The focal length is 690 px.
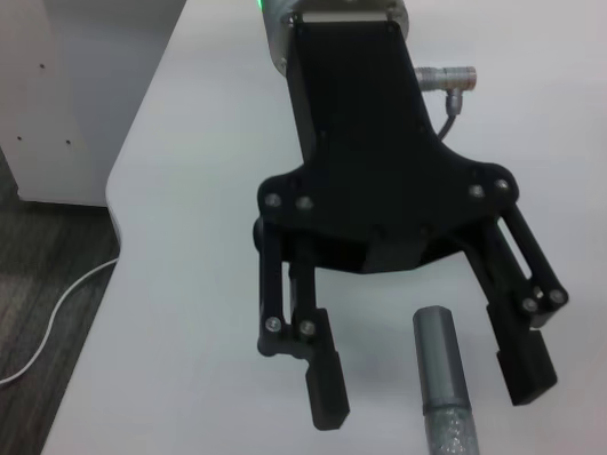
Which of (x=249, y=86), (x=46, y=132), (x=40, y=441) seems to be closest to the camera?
(x=249, y=86)

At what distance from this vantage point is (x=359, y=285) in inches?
13.46

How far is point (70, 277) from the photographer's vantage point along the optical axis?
135.8 centimetres

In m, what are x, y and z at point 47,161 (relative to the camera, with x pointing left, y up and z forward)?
(0.506, 0.130, 1.379)

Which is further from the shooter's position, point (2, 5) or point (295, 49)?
point (2, 5)

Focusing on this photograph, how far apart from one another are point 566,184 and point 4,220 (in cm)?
132.6

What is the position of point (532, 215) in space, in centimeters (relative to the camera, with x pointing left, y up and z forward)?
(-12.3, 0.6, 37.6)

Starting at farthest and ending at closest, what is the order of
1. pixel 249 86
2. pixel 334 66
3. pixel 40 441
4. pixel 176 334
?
pixel 40 441 → pixel 249 86 → pixel 176 334 → pixel 334 66

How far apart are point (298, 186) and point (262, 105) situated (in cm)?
24.4

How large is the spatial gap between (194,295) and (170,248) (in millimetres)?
36

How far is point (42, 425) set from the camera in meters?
1.130

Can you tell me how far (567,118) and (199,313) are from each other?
0.262m

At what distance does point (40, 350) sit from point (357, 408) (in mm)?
1065

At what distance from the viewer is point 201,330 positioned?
32.3cm

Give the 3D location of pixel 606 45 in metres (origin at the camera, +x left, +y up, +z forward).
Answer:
(-0.212, 0.128, 0.495)

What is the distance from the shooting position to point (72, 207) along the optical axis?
4.901ft

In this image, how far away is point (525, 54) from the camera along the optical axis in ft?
1.599

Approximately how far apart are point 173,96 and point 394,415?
26.5 centimetres

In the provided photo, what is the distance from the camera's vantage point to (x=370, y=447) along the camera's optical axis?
0.282 meters

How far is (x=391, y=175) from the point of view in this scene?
0.724ft

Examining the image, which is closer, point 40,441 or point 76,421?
point 76,421

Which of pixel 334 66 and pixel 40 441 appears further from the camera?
pixel 40 441

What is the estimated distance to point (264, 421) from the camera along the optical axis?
0.290 metres
